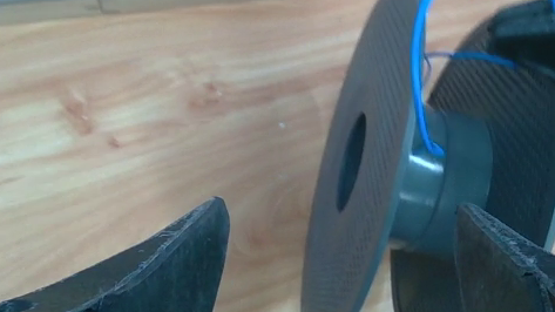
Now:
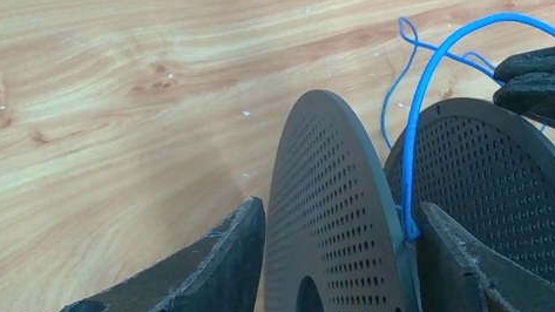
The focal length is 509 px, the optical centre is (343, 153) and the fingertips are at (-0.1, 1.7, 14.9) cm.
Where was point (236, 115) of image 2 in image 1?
[273, 126]
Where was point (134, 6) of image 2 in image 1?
[190, 36]
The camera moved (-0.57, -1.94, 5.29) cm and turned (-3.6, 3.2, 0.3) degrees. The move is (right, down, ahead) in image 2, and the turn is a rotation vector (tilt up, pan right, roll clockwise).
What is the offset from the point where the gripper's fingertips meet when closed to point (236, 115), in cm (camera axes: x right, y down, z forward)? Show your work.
In image 1: (273, 126)
Lens distortion: small
With the camera's turn undone = (273, 126) rotated by (3.6, -3.2, -0.3) degrees = (243, 94)
Parallax in y = 94 - 115 = -21 px
Pixels from centre = 94 - 153 = -59 px
Depth = (focal length × move down - pixels from centre × move ahead) / parallax = (509 × (-1.94) - (-59) × 5.29) / (-21) = (-987.46 - (-312.11)) / (-21) = -675.35 / (-21) = 32.2 cm
Right of the camera = (x - centre x) × depth / focal length = (236 - 343) × 32.2 / 509 = -6.8 cm
Down from the camera = (y - centre y) × depth / focal length = (115 - 153) × 32.2 / 509 = -2.4 cm
From the fingertips = (right, down, depth) - fingertips = (-6.8, -2.4, 32.2) - (-0.1, 1.7, 14.9) = (-6.7, -4.1, 17.3) cm
Between the fingers? no
